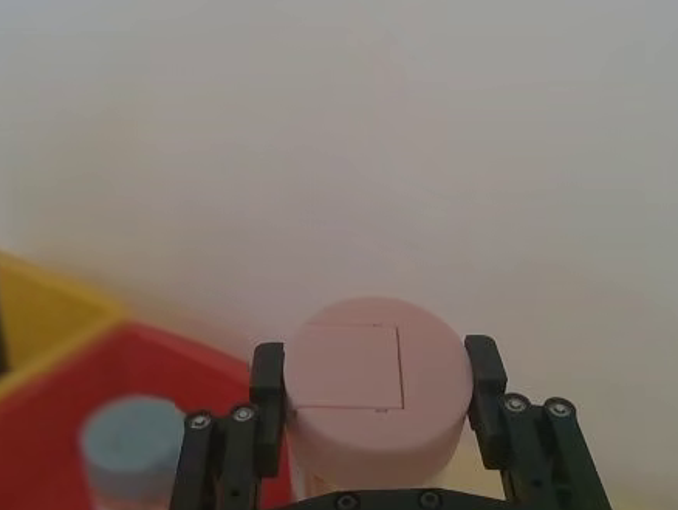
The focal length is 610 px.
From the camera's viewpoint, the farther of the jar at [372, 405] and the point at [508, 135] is the point at [508, 135].
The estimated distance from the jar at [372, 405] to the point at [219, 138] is 24.6 centimetres.
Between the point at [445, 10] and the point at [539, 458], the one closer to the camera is the point at [539, 458].
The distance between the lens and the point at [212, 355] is 37.5 centimetres.
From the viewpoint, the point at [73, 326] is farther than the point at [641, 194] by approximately 18.2 centimetres.
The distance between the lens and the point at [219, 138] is 36.0 centimetres.
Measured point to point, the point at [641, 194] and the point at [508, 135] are 6.0 centimetres apart.
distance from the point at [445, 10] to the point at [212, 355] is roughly 23.8 centimetres
